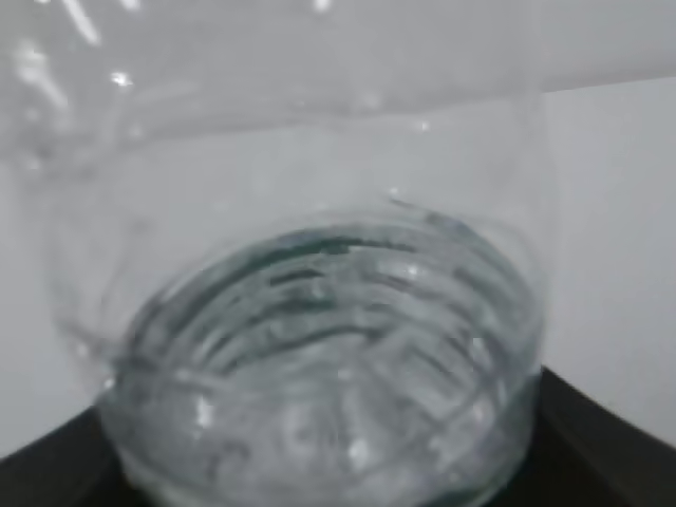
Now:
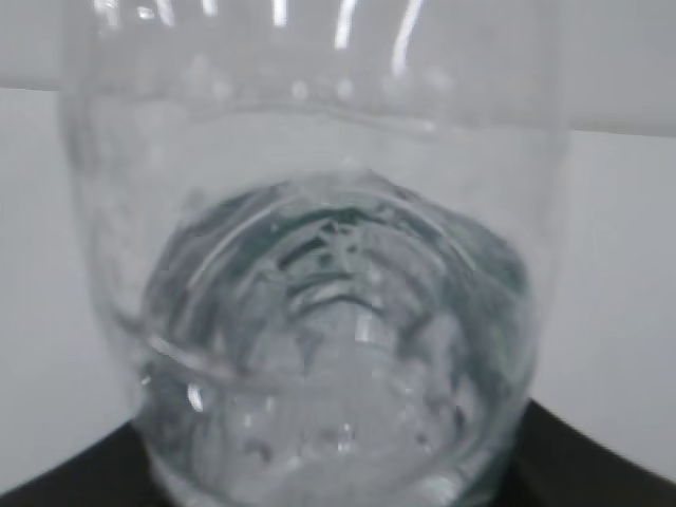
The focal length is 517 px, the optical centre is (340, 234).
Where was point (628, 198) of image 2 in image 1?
[645, 150]
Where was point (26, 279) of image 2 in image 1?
out of view
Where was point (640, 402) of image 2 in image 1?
out of view
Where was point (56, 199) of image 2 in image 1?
out of view
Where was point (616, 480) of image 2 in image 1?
on the gripper
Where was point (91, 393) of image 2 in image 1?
out of view
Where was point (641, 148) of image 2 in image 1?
[643, 88]
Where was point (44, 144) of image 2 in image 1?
out of view
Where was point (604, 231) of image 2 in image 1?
[626, 199]
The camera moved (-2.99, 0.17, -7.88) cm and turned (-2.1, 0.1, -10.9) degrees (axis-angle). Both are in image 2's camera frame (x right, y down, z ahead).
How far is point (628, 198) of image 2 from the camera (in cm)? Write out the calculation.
In image 1: (645, 150)
Lens distortion: small
Without the rotation = (645, 150) rotated by (2.1, -0.1, 10.9) degrees = (657, 190)
Shift in x = 657 - 628 = 29 px
Pixels from centre = 657 - 340 = 317 px
Depth = (focal length * move right - pixels from centre * move ahead) / shift = (517 * (-2.99) - 317 * (-7.88)) / 29 = (-1545.83 - (-2497.96)) / 29 = 952.13 / 29 = 32.8 cm
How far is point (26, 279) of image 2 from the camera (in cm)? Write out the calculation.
In image 1: out of view, so can't triangulate
Depth by eye: about 28.1 cm
